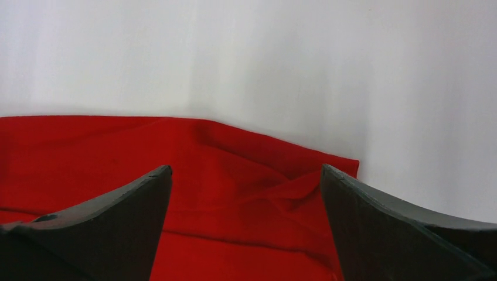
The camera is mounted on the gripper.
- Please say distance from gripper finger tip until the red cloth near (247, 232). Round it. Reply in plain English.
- Measured at the fingertips, my distance to the red cloth near (247, 232) is 3 in.
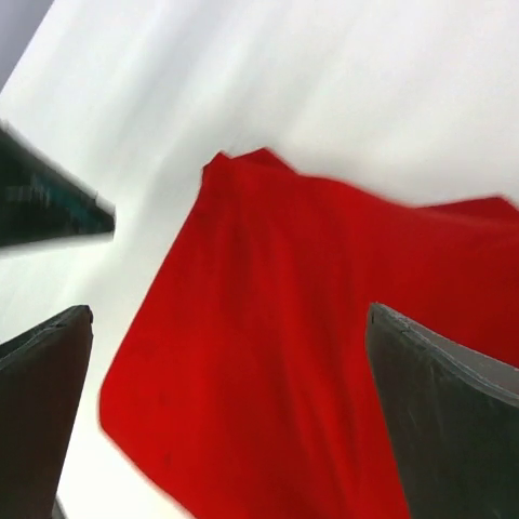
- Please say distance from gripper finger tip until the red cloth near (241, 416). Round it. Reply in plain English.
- Measured at the fingertips, my distance to the red cloth near (241, 416) is 5 in.
